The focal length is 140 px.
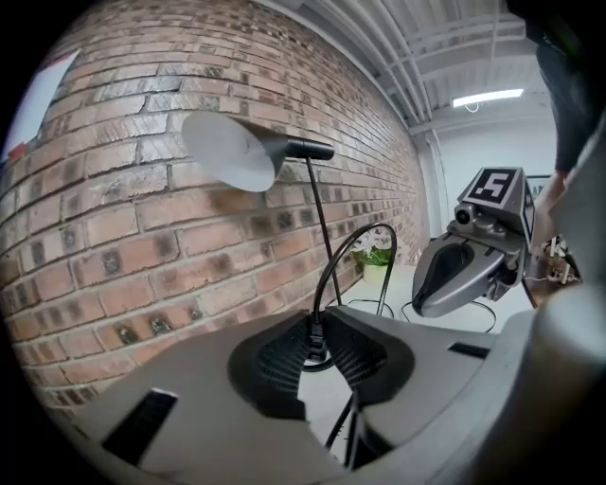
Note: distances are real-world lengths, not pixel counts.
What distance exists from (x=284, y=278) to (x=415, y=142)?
12.911 ft

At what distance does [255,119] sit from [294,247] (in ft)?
1.11

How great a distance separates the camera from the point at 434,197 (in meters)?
2.57

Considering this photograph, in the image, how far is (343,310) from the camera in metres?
0.10

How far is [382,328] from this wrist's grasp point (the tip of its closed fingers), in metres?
0.06

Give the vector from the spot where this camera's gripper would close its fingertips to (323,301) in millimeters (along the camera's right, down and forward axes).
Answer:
(23, 145, 310)

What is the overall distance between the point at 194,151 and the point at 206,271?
8.01 inches

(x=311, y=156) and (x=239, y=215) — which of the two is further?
(x=311, y=156)

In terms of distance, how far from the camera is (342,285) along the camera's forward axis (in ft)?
1.58

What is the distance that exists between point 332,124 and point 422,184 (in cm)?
288.4

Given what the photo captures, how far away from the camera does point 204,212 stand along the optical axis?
0.22 m

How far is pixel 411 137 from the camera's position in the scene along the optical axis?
7.128ft

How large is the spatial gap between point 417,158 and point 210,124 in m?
3.34

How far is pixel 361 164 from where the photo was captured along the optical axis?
0.60 m

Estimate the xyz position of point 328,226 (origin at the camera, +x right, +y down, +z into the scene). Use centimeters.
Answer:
(4.6, -3.4, 44.0)

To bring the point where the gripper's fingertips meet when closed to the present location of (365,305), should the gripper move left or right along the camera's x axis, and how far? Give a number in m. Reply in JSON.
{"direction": "right", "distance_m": 0.149}

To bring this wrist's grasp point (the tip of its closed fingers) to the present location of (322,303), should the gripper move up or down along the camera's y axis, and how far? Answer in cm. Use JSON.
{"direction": "down", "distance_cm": 15.0}

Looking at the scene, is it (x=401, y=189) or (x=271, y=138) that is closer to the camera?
(x=271, y=138)

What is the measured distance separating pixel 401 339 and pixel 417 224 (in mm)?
1916

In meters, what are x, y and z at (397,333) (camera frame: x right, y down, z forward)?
(0.039, 0.045, 0.053)

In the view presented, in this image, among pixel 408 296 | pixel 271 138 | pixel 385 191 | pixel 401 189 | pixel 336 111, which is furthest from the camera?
pixel 401 189

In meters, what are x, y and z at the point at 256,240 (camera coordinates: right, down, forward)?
(-0.121, 0.005, 0.291)

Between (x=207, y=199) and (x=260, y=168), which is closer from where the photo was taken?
(x=260, y=168)

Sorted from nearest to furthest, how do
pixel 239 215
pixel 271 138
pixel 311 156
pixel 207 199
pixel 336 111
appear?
pixel 271 138 → pixel 207 199 → pixel 239 215 → pixel 311 156 → pixel 336 111

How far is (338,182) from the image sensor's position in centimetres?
48.2

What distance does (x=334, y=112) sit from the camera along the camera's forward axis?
19.26 inches

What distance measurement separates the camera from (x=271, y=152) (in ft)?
0.54
